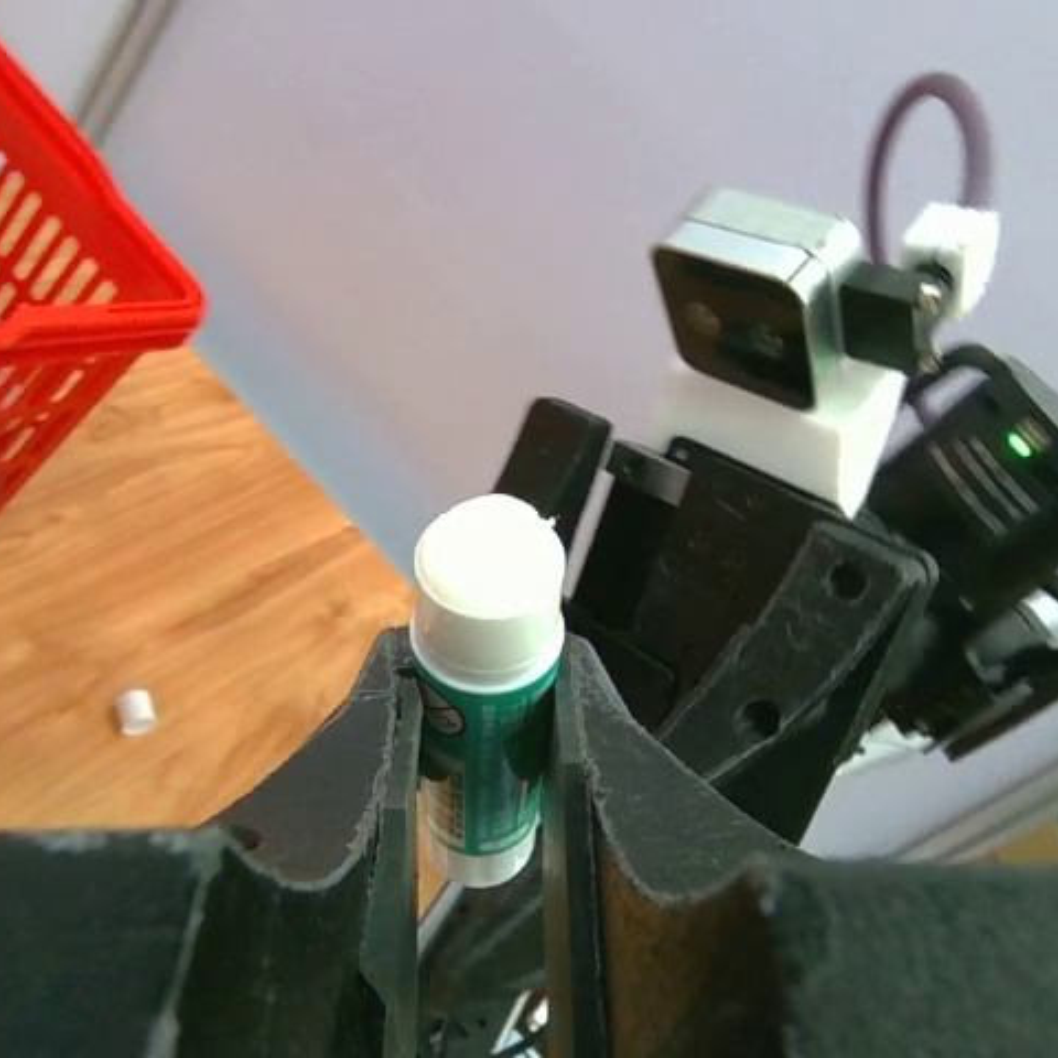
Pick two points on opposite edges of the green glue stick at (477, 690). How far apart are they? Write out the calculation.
True size ≈ 1.6 cm
Edges: (424, 689), (547, 692)
Size in the image = √((547 − 424)² + (692 − 689)²) = 123 px
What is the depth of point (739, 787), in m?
0.201
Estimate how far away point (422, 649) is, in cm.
12.0
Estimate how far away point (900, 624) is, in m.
0.191
